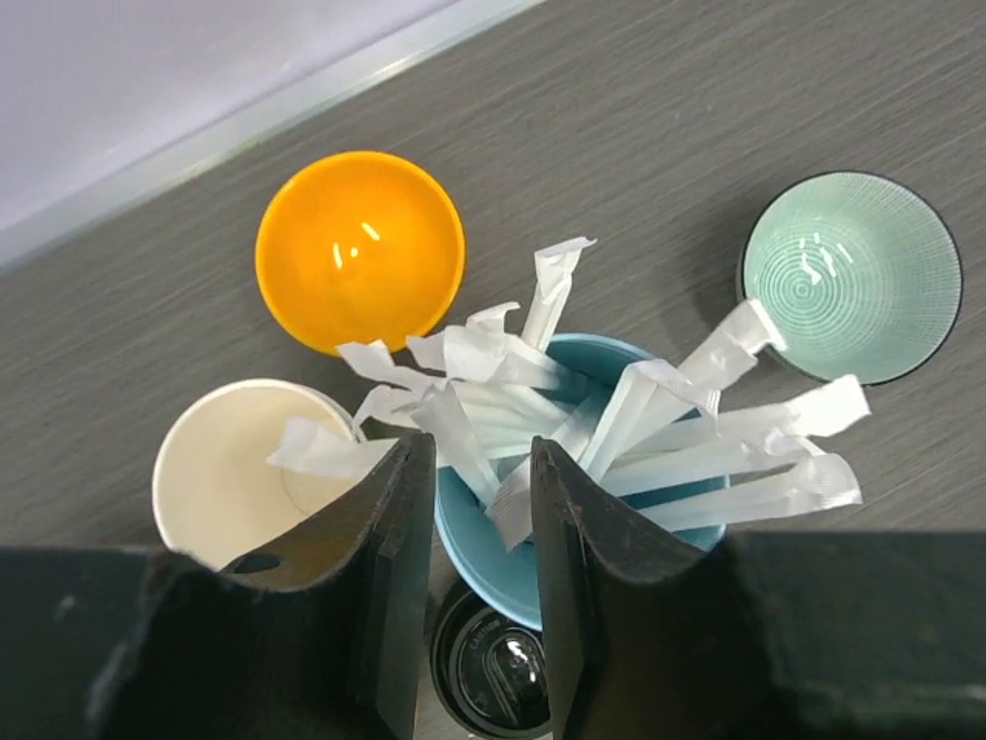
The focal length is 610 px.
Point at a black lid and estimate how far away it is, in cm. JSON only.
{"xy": [487, 659], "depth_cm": 31.3}
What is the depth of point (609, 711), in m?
0.067
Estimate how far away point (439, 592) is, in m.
0.357
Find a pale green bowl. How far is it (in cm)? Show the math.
Pixel: (851, 262)
Endpoints: (794, 187), (915, 368)
Span in the image = √((915 − 794)² + (368 − 187)²) = 218 px
Actual span ≈ 11.1 cm
Depth = focal length × actual span ÷ span in the image = 610 × 11.1 ÷ 218 = 31.1 cm
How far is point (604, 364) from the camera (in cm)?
23.3
